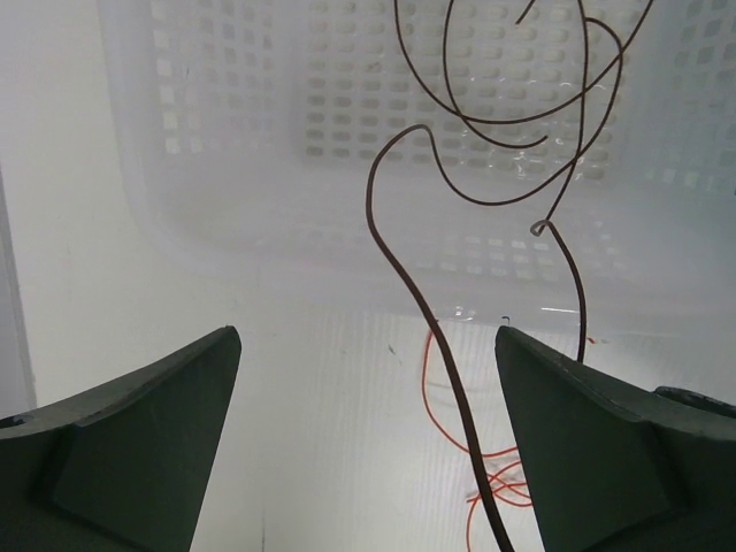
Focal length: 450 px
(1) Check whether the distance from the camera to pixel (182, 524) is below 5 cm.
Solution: no
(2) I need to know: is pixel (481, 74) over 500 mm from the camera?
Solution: no
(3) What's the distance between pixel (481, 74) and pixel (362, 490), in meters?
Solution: 0.301 m
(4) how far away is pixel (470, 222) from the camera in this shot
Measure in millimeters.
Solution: 270 mm
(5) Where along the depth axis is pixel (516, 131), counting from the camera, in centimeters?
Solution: 24.5 cm
